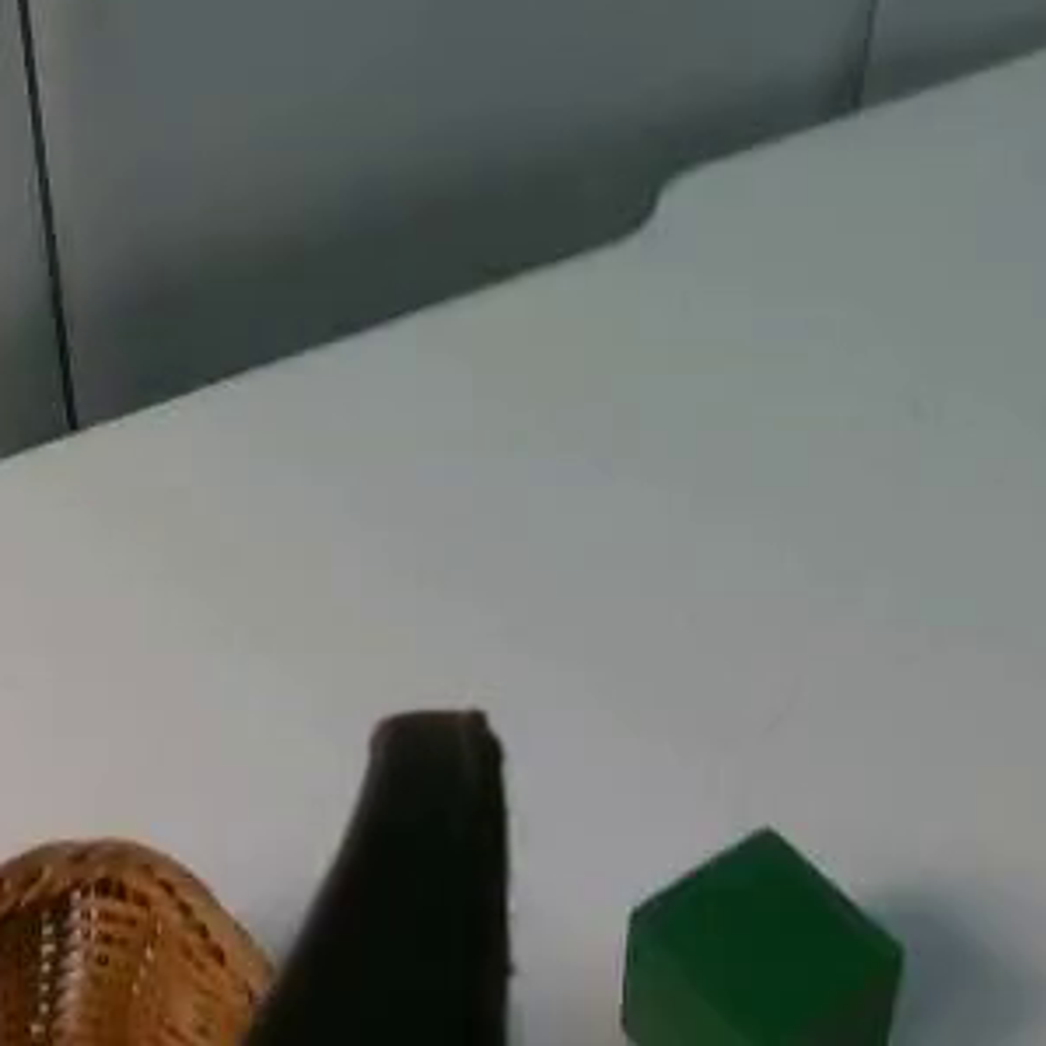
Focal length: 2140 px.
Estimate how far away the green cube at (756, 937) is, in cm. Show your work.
Actual size: about 6.5 cm
Endpoints: (627, 937), (893, 937)
Size in the image = 893 - 627 = 266 px
Distance = focal length * actual size / size in the image = 2140 * 6.5 / 266 = 52.3 cm
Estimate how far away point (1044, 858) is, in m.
0.617
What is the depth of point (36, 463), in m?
0.775
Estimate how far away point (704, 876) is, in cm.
55.2
